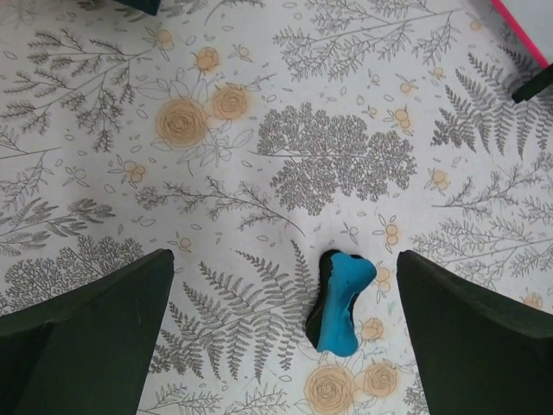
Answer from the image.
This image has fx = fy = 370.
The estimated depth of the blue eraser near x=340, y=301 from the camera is 10.5 in.
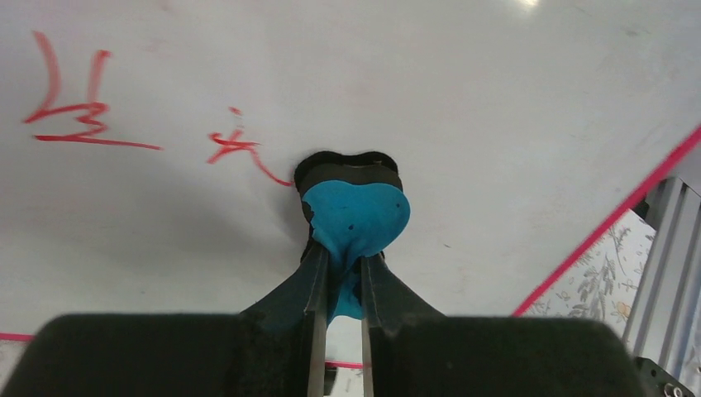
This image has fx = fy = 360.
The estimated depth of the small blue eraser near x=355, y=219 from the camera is 4.8 in.
